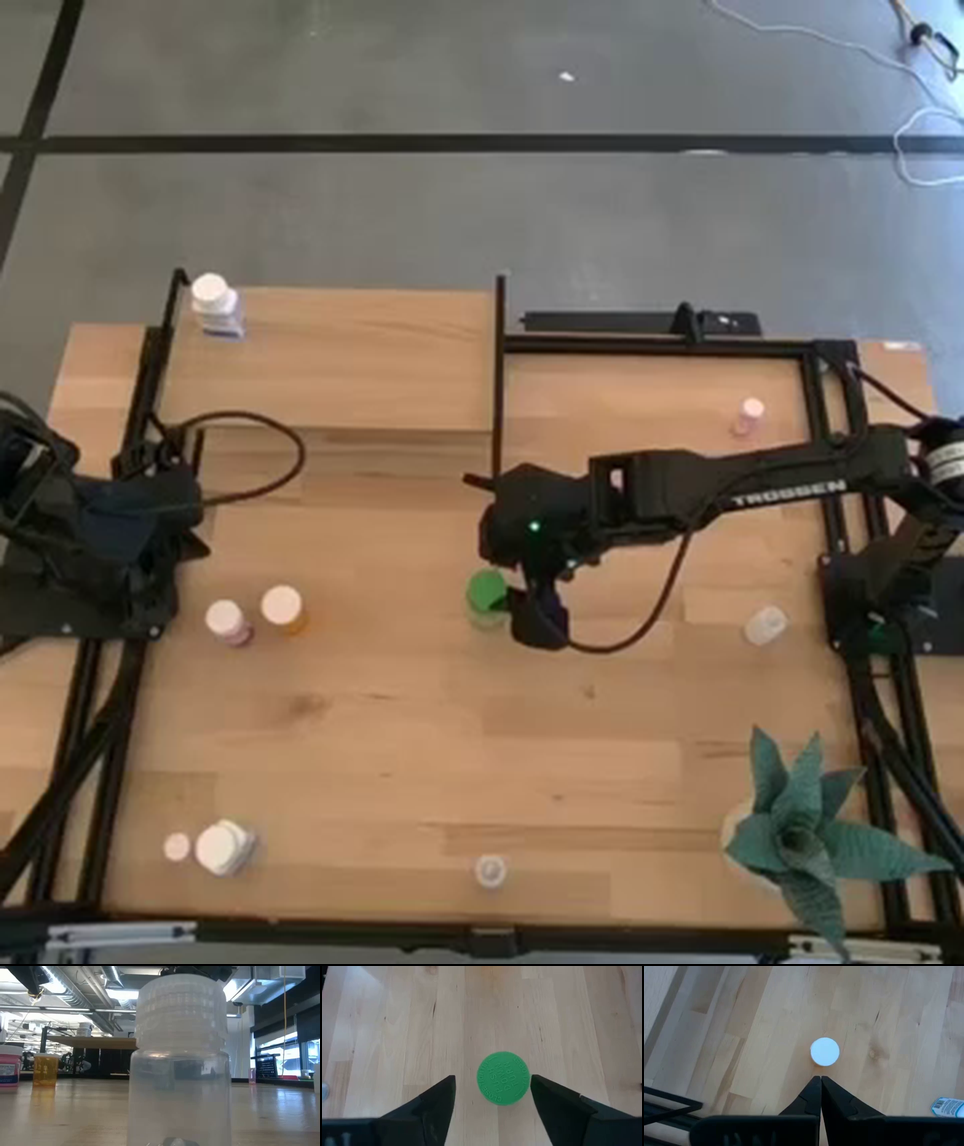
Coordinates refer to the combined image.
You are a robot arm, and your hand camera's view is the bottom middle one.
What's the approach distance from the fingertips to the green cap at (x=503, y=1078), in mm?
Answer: 18
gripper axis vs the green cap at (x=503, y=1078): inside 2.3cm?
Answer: yes
